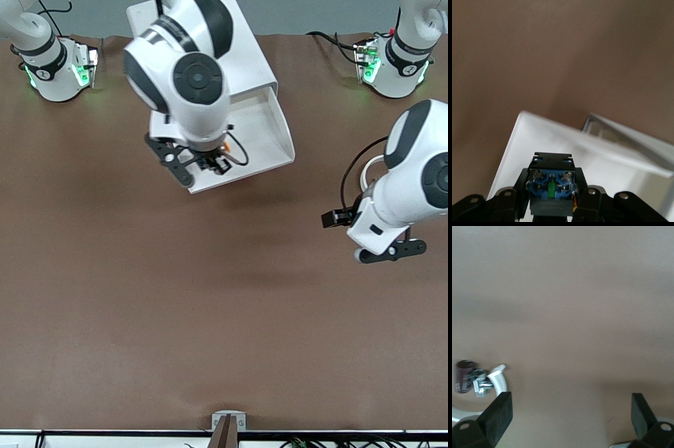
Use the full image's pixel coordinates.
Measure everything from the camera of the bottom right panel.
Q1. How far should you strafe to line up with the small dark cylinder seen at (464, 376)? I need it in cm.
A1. Approximately 22.2 cm left.

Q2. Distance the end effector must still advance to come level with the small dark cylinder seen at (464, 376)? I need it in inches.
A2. Close to 8.6 in.

